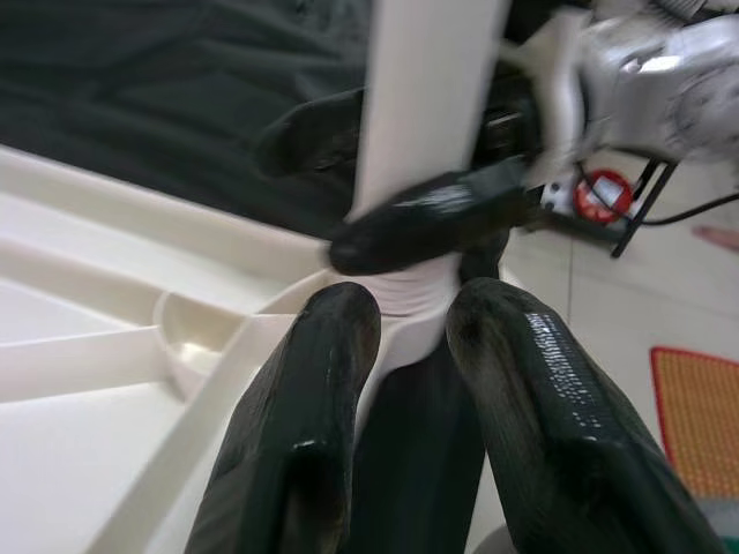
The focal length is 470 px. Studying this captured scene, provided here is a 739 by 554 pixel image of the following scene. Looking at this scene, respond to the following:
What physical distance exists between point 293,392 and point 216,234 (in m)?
0.183

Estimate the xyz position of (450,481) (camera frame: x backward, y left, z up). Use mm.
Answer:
(-191, -32, -85)

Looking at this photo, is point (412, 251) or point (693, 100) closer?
point (412, 251)

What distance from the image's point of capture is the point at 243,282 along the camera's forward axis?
0.222 m

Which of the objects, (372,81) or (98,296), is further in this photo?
(98,296)

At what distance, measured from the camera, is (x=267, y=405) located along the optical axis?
0.063 metres

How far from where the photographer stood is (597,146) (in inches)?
8.14

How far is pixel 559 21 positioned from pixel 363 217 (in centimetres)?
9.8

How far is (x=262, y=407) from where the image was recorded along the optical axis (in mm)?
63

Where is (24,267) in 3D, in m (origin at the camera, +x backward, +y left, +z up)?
(-0.212, 0.157, 0.003)

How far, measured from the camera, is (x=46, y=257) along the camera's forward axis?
0.697 ft

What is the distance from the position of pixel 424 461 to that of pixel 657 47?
0.194 meters

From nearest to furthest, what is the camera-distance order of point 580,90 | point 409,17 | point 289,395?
point 289,395 < point 409,17 < point 580,90

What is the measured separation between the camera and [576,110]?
0.178 metres

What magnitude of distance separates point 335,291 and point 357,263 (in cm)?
5.6

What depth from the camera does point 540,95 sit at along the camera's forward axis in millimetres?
173

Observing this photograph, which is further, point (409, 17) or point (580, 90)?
point (580, 90)

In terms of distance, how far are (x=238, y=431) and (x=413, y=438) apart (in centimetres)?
15.0

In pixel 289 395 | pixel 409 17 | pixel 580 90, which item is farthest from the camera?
pixel 580 90

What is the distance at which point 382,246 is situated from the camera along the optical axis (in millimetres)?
144

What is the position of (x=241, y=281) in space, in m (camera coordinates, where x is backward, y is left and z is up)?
(-0.223, 0.062, -0.003)

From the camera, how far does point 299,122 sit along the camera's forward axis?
19.3 cm
